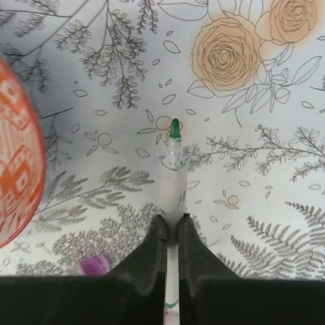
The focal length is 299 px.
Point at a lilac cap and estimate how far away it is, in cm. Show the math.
Position in the image: (94, 265)
Endpoints: (80, 267), (108, 264)
Span in pixels = √((108 - 80)² + (267 - 264)²) = 28 px
Real span ≈ 1.9 cm
Depth = focal length · real span / span in pixels = 299 · 1.9 / 28 = 20.3 cm
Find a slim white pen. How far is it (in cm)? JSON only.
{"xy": [175, 170], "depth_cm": 13.1}
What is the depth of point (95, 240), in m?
0.209
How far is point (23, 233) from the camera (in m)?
0.201
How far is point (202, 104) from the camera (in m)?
0.176
